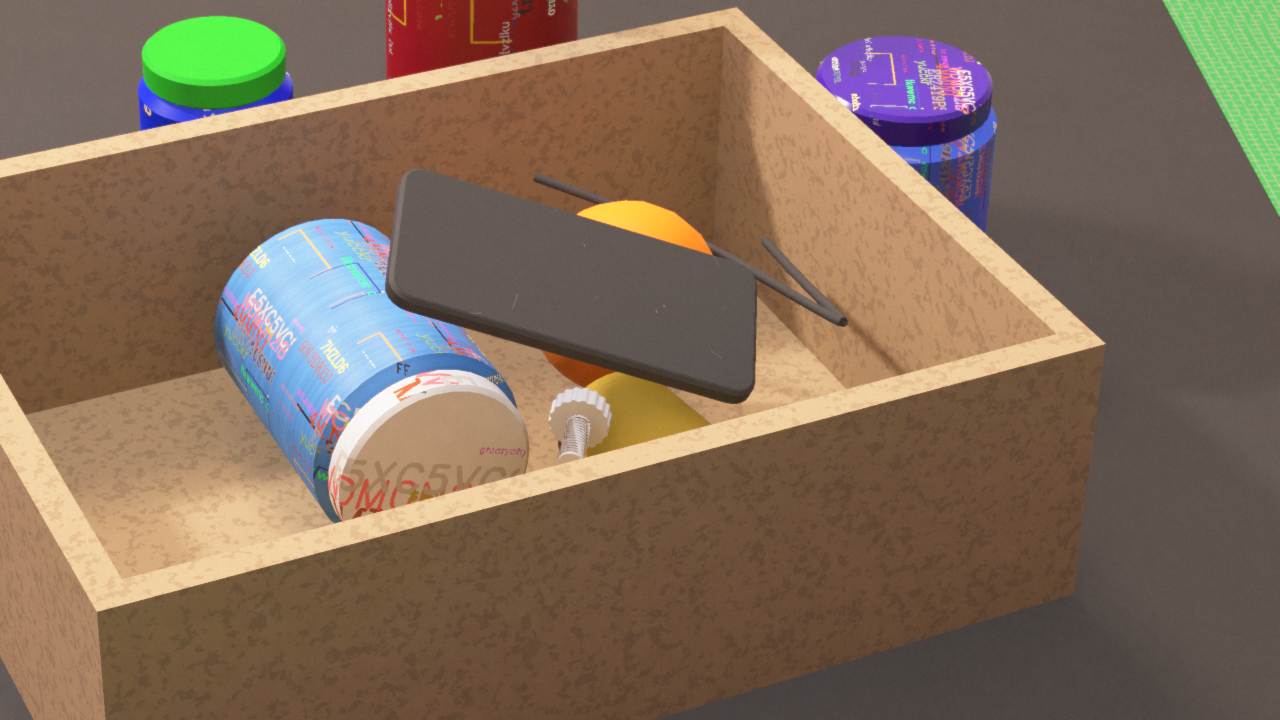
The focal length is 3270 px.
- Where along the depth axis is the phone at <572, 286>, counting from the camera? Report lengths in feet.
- Close to 4.2 feet.
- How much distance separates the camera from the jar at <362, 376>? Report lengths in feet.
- Depth: 4.2 feet.
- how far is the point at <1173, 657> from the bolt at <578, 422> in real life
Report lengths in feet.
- Just about 0.8 feet.
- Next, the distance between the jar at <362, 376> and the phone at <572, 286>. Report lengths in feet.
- About 0.3 feet apart.
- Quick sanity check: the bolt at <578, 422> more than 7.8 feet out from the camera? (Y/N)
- N
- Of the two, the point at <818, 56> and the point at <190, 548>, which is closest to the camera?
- Pretty sure it's the point at <190, 548>.
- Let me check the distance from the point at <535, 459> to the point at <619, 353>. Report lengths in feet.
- That's roughly 0.4 feet.
